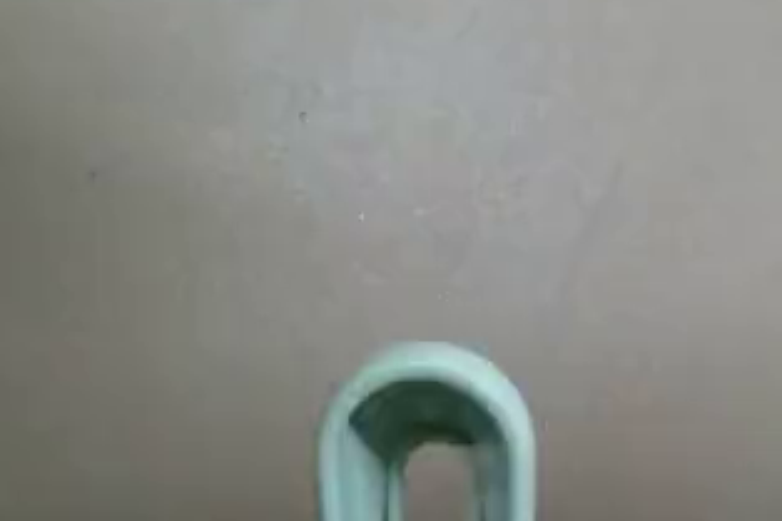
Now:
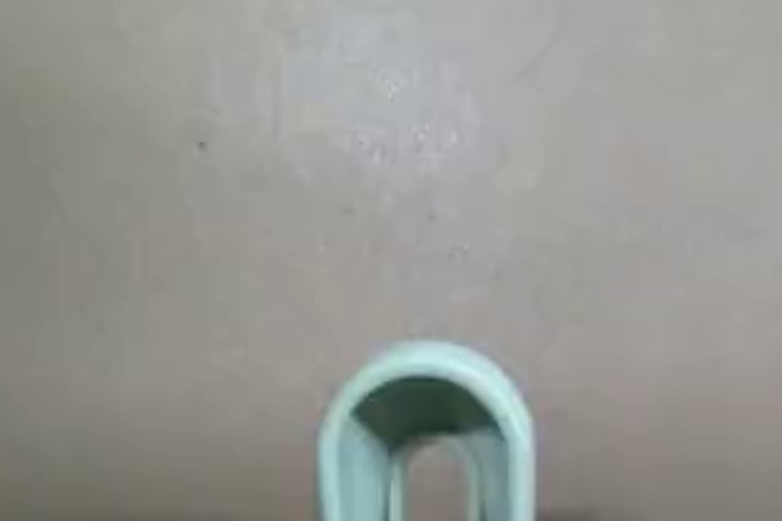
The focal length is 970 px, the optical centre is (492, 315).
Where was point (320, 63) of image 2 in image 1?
[416, 42]
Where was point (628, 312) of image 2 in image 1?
[714, 270]
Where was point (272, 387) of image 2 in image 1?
[376, 345]
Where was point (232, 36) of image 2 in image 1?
[332, 17]
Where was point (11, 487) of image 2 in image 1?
[124, 444]
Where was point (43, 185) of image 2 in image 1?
[153, 158]
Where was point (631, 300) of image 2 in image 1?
[716, 258]
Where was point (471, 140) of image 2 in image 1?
[562, 112]
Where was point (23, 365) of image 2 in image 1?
[135, 328]
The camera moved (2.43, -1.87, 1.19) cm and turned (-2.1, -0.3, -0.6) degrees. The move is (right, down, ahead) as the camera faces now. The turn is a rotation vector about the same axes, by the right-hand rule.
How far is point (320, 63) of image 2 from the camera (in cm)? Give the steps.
Same point in image 1: (416, 42)
Lens distortion: small
Without the rotation = (416, 42) rotated by (2.1, 0.3, 0.6) degrees = (423, 3)
Parallax in x = 423 − 320 = 103 px
Pixels from centre = 423 − 492 = -69 px
Depth = (focal length × move right − pixels from centre × move ahead) / parallax = (970 × 2.43 − (-69) × 1.19) / 103 = (2357.1 − (-82.11)) / 103 = 2439.21 / 103 = 23.7 cm
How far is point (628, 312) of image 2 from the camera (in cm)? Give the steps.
Same point in image 1: (714, 270)
Lens distortion: small
Without the rotation = (714, 270) rotated by (2.1, 0.3, 0.6) degrees = (721, 237)
Parallax in x = 721 − 628 = 93 px
Pixels from centre = 721 − 492 = 229 px
Depth = (focal length × move right − pixels from centre × move ahead) / parallax = (970 × 2.43 − 229 × 1.19) / 93 = (2357.1 − 272.51) / 93 = 2084.59 / 93 = 22.4 cm
